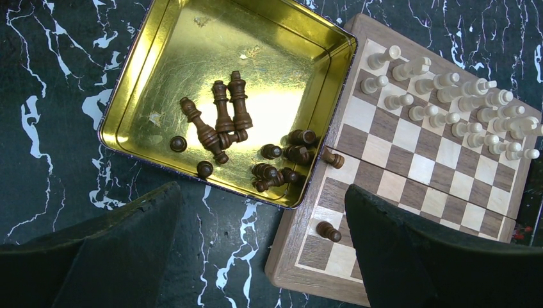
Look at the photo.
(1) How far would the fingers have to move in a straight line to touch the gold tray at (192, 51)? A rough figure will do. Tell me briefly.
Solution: Around 17 cm, I'd say.
